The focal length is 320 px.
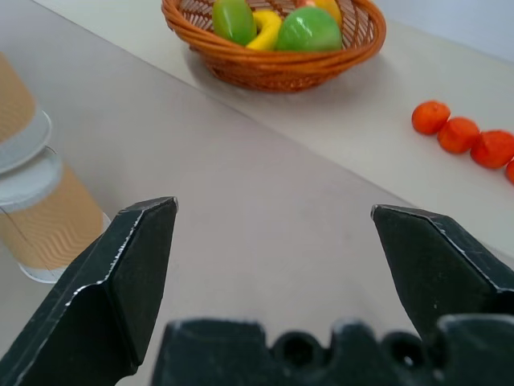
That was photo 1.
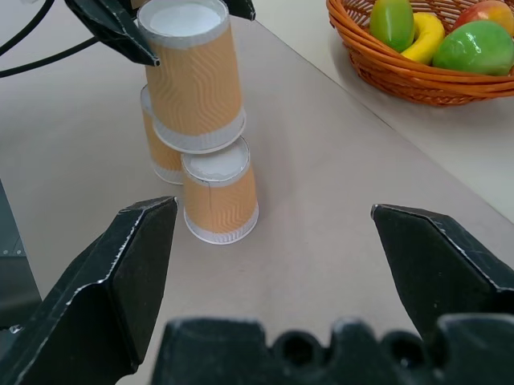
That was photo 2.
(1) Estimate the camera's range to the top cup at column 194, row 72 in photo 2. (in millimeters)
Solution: Roughly 178 millimetres
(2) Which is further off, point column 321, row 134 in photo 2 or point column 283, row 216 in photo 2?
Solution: Point column 321, row 134 in photo 2
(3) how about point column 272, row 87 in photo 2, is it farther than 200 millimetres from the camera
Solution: Yes
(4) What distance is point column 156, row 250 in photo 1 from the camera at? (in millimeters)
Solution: Roughly 79 millimetres
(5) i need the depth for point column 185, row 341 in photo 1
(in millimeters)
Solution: Roughly 47 millimetres
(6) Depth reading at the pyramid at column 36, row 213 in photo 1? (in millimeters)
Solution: Roughly 188 millimetres
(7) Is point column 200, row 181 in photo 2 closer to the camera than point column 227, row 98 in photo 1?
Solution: Yes
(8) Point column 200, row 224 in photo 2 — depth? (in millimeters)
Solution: Roughly 266 millimetres
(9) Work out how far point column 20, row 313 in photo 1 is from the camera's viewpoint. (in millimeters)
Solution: Roughly 217 millimetres
